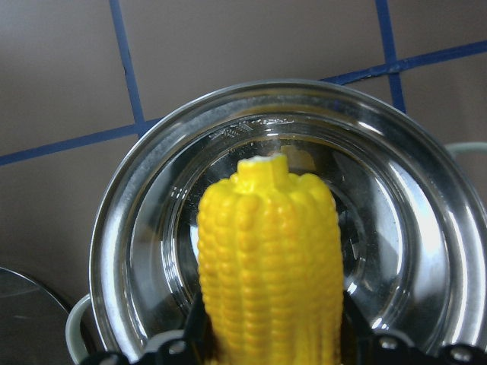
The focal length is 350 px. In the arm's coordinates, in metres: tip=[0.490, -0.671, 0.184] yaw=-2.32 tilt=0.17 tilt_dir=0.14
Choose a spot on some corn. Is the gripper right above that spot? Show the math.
Corn: pixel (271, 269)
Where the gripper would land: (271, 310)
Gap right in the picture ≈ 0.003 m
Gap up in the picture ≈ 0.029 m
Picture right, in the arm's axes = (cos(yaw), sin(yaw)) = (cos(-2.32), sin(-2.32)) = (-0.681, -0.732)
Picture up, in the arm's axes = (-sin(yaw), cos(yaw)) = (0.732, -0.681)
Move = gap right × picture right + gap up × picture up = 0.003 × (-0.681, -0.732) + 0.029 × (0.732, -0.681) = (0.019, -0.022) m
Goal = tip + move = (0.490, -0.671) + (0.019, -0.022) = (0.509, -0.693) m
Distance to move = √(0.019² + (-0.022)²) = 0.029 m
Lined up (within 0.02 m)? 0.029 ≥ 0.02, so no
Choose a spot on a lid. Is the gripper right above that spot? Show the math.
Lid: pixel (412, 212)
Where the gripper would land: (271, 310)
Gap right in the picture ≈ 0.086 m
Gap up in the picture ≈ 0.037 m
Picture right, in the arm's axes = (cos(yaw), sin(yaw)) = (cos(-2.32), sin(-2.32)) = (-0.681, -0.732)
Picture up, in the arm's axes = (-sin(yaw), cos(yaw)) = (0.732, -0.681)
Move = gap right × picture right + gap up × picture up = 0.086 × (-0.681, -0.732) + 0.037 × (0.732, -0.681) = (-0.031, -0.088) m
Goal = tip + move = (0.490, -0.671) + (-0.031, -0.088) = (0.459, -0.759) m
Distance to move = √((-0.031)² + (-0.088)²) = 0.093 m
Lined up (within 0.02 m)? 0.093 ≥ 0.02, so no
